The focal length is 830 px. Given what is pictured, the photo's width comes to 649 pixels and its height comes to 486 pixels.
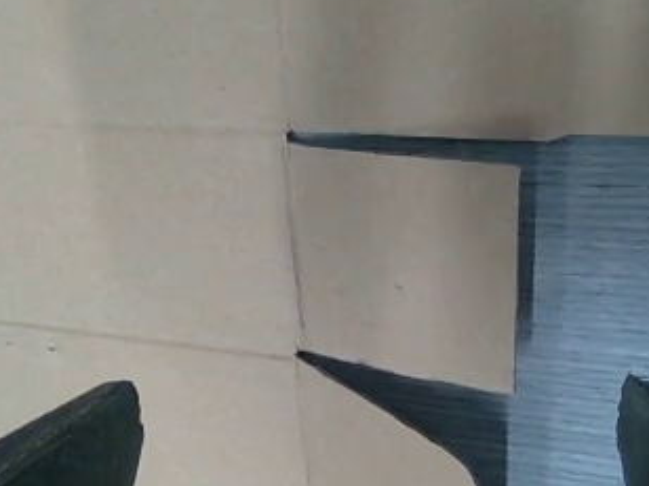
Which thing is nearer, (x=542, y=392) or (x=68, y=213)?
(x=542, y=392)

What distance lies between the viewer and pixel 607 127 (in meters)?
0.168

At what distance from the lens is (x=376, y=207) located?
0.192m

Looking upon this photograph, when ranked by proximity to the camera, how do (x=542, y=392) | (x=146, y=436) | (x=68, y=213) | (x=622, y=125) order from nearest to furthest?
1. (x=622, y=125)
2. (x=542, y=392)
3. (x=68, y=213)
4. (x=146, y=436)

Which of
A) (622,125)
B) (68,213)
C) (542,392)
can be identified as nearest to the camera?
(622,125)

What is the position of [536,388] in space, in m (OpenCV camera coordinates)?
(0.052, 0.035, 0.196)

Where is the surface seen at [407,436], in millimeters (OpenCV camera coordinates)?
(22, 50, 210)

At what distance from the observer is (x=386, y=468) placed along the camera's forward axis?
216 mm

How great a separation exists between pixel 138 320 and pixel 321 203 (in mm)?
70

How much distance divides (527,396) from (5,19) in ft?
0.522

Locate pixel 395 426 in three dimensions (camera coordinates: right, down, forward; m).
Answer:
(0.018, 0.047, 0.211)

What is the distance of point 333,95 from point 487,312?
6.0 cm

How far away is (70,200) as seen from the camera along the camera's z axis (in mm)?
227

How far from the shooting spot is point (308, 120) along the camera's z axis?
0.632ft

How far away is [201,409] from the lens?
9.35 inches

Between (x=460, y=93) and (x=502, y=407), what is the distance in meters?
0.078

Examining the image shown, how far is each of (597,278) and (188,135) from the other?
4.04 inches

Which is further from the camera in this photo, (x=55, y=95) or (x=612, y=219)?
(x=55, y=95)

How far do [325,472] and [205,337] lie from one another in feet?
0.164

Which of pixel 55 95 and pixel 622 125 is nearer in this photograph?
pixel 622 125

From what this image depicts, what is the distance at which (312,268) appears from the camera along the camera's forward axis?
0.206 metres

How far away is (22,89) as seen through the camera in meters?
0.219

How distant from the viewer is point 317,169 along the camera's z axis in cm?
19.5
